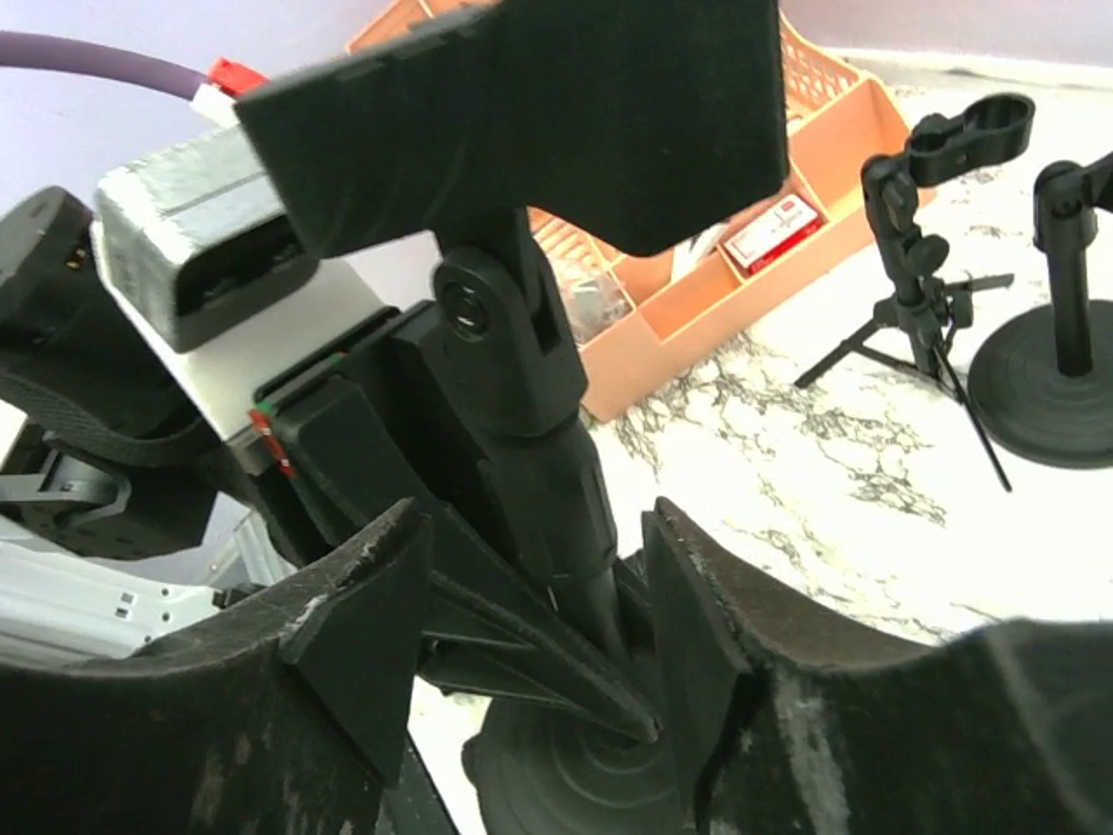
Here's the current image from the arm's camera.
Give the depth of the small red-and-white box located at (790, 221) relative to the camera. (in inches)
About 21.5 inches from the camera.
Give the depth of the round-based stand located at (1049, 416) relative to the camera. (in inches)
About 15.6 inches from the camera.
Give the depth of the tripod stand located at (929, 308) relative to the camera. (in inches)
About 15.3 inches from the camera.
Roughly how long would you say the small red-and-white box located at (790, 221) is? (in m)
That's around 0.071 meters.
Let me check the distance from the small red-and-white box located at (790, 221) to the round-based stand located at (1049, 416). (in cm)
My estimate is 24.0 centimeters.
